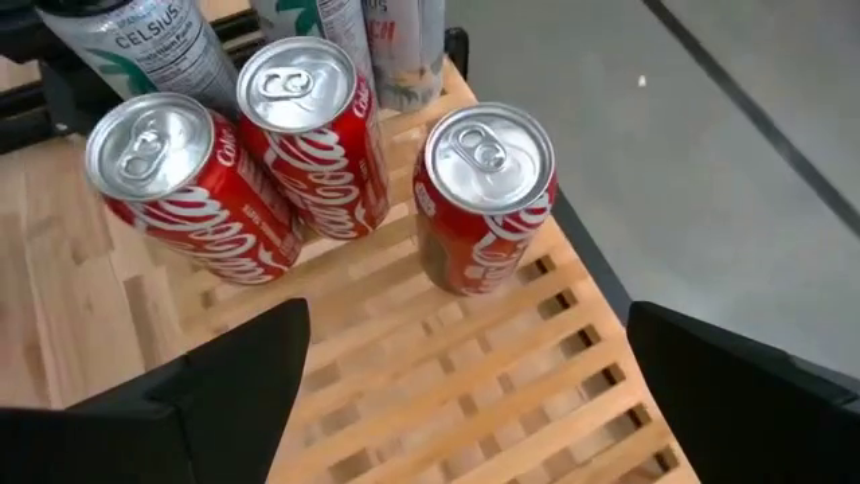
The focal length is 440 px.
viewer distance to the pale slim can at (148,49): 18.3 centimeters.
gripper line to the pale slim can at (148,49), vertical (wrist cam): Up 6.8 centimeters.
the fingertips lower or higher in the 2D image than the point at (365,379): Higher.
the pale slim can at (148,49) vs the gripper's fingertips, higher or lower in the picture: Higher.
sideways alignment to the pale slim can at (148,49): Left 13.5 centimeters.
